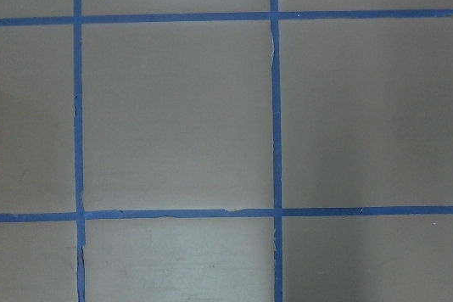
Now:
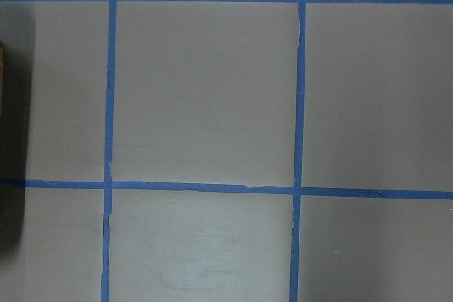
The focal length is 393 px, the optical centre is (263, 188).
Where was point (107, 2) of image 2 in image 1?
[71, 26]
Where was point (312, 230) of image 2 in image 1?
[295, 252]
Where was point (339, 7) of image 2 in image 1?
[312, 23]
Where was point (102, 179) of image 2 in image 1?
[73, 210]
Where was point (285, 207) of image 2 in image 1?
[266, 229]
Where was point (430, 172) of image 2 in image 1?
[411, 187]
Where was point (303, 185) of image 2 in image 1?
[283, 206]
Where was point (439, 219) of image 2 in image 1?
[422, 234]
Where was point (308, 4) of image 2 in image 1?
[280, 21]
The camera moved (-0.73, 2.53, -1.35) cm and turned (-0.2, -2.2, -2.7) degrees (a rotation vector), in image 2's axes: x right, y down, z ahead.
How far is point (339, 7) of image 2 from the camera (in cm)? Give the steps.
Match in image 1: (312, 23)
Lens distortion: small
Without the rotation = (312, 23) rotated by (0.2, 2.2, 2.7) degrees = (335, 23)
Shift in y = 23 − 7 = 16 px
Pixels from centre = 23 − 188 = -165 px
Depth = (focal length × move down − pixels from centre × move ahead) ÷ shift = (393 × 2.53 − (-165) × (-1.35)) ÷ 16 = (994.29 − 222.75) ÷ 16 = 771.54 ÷ 16 = 48.2 cm
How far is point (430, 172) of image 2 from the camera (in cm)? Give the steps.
Match in image 1: (411, 187)
Lens distortion: small
Without the rotation = (411, 187) rotated by (0.2, 2.2, 2.7) degrees = (428, 193)
Shift in y = 193 − 172 = 21 px
Pixels from centre = 193 − 188 = 5 px
Depth = (focal length × move down − pixels from centre × move ahead) ÷ shift = (393 × 2.53 − 5 × (-1.35)) ÷ 21 = (994.29 − (-6.75)) ÷ 21 = 1001.04 ÷ 21 = 47.7 cm
